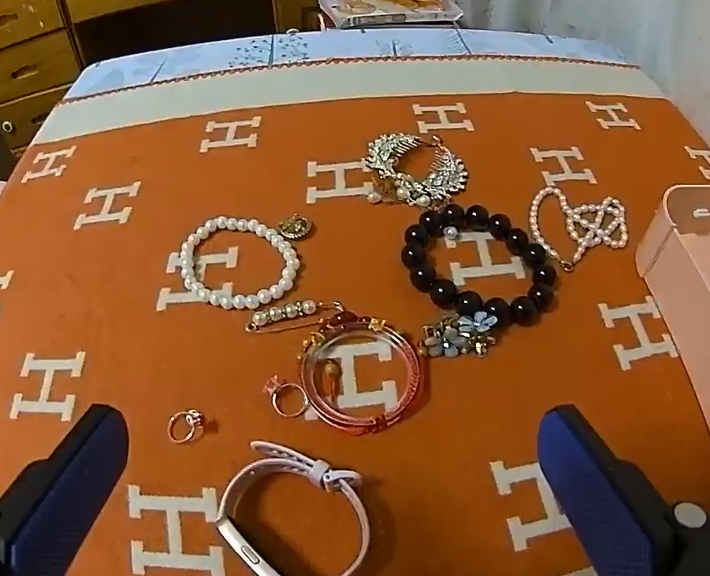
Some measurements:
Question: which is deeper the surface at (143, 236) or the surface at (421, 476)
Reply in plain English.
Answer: Comparing the surface at (421, 476) and the surface at (143, 236), the more distant object is the surface at (143, 236).

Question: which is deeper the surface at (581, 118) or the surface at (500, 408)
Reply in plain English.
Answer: Comparing the surface at (500, 408) and the surface at (581, 118), the more distant object is the surface at (581, 118).

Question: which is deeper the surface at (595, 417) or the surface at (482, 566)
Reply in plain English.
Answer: Comparing the surface at (482, 566) and the surface at (595, 417), the more distant object is the surface at (595, 417).

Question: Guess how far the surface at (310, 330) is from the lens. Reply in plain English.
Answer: In this image, the depth of the surface at (310, 330) is roughly 26.0 cm.

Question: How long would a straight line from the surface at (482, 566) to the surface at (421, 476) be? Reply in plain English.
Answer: The distance of the surface at (482, 566) from the surface at (421, 476) is about 5.2 cm.

